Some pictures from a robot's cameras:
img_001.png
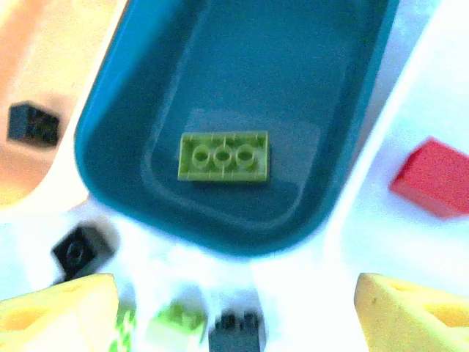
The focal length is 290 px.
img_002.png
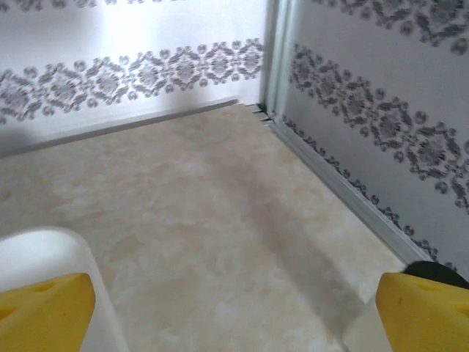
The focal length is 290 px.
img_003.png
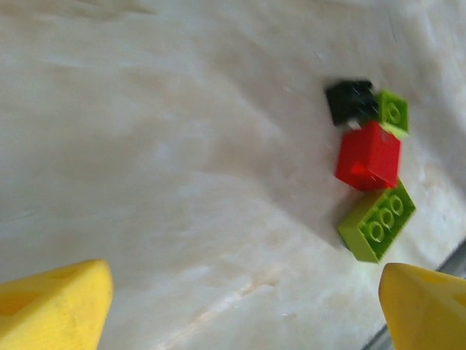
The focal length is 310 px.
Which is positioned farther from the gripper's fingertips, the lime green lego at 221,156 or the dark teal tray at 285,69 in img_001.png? The dark teal tray.
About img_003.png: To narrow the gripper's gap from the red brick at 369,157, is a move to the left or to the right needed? Right.
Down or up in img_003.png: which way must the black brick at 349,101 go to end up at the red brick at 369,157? Down.
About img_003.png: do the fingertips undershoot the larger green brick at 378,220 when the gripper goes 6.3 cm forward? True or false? True.
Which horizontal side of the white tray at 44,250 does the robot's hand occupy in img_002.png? Right.
